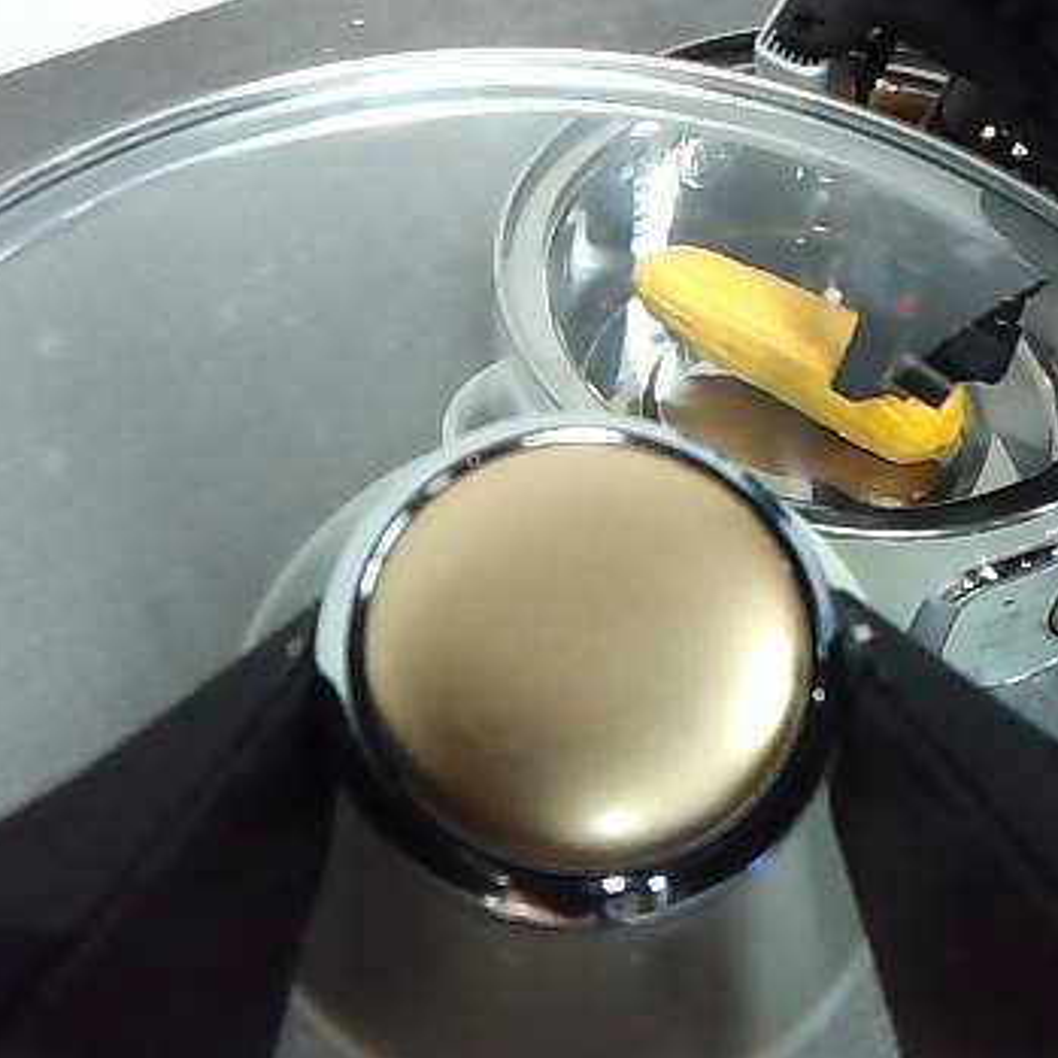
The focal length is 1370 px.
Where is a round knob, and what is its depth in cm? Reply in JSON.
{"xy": [589, 635], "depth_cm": 10.6}
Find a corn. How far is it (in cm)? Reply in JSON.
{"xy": [750, 322], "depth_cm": 47.9}
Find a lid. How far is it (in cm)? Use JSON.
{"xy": [1, 510], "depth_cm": 54.9}
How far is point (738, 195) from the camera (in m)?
0.459
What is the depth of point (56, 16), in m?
0.751
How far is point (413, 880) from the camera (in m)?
0.112
